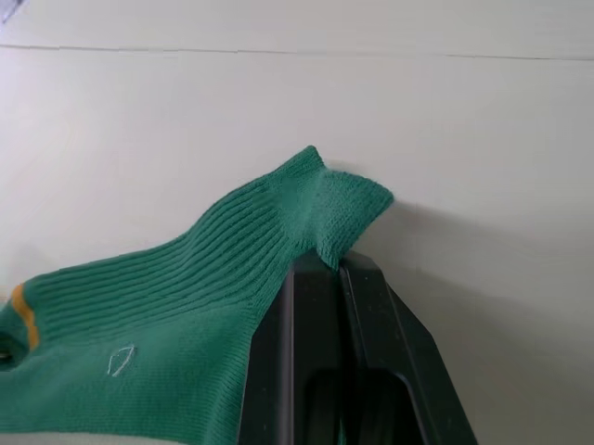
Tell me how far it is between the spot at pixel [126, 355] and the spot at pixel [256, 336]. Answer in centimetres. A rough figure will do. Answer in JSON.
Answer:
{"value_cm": 8}
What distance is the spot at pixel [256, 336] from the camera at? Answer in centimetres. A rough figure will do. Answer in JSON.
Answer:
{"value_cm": 6}
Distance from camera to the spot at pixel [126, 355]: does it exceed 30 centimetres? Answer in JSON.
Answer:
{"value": false}
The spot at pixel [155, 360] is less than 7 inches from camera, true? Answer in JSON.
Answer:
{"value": true}
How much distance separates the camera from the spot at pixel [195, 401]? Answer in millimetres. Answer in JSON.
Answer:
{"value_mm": 102}
